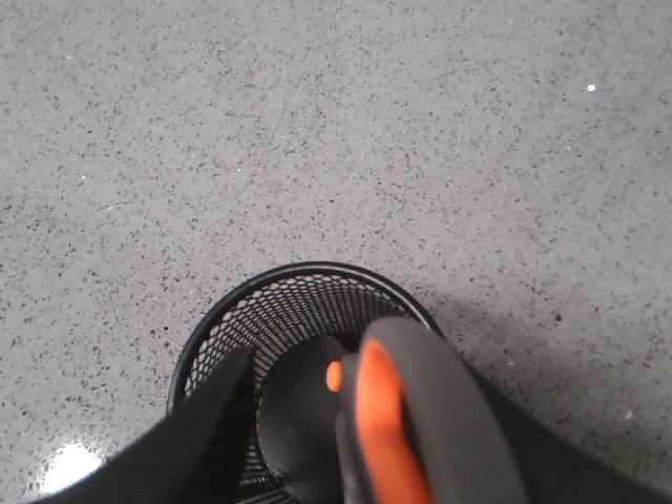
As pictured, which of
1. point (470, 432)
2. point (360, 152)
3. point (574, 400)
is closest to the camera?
point (470, 432)

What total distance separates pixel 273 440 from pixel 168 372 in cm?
6.6

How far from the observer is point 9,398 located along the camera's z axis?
25.8 centimetres

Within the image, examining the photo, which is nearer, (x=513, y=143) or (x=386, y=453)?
(x=386, y=453)

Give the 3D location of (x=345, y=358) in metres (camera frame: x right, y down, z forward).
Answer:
(0.002, 0.038, 0.166)

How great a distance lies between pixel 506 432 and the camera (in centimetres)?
7.7

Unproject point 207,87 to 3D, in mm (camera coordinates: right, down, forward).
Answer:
(-84, -97, 328)

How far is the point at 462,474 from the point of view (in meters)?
0.072

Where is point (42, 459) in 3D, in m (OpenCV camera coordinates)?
(-0.141, 0.103, 0.245)

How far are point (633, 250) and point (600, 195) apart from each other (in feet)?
0.111

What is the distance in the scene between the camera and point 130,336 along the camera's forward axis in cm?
26.6

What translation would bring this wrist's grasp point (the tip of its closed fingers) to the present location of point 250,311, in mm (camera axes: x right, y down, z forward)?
(-33, -6, 70)

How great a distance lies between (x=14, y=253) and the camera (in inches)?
11.43

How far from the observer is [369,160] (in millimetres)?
299

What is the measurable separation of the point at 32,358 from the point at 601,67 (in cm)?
35.8

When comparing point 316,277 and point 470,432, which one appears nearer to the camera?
point 470,432

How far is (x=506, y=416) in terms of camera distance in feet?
0.268

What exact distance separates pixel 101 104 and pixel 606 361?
0.323 meters

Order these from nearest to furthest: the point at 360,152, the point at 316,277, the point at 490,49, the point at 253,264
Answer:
1. the point at 316,277
2. the point at 253,264
3. the point at 360,152
4. the point at 490,49

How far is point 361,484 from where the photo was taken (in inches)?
3.76

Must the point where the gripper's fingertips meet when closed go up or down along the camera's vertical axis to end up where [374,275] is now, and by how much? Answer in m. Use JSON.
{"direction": "up", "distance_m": 0.020}

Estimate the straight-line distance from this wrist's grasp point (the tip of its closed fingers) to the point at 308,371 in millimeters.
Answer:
127

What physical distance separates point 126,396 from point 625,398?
0.774 feet

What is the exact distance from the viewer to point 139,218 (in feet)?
0.964

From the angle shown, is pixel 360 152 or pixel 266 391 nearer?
pixel 266 391

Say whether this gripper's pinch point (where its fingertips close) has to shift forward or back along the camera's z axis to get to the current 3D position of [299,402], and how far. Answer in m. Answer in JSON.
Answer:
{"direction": "forward", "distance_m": 0.118}

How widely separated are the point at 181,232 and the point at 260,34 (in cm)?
14.8
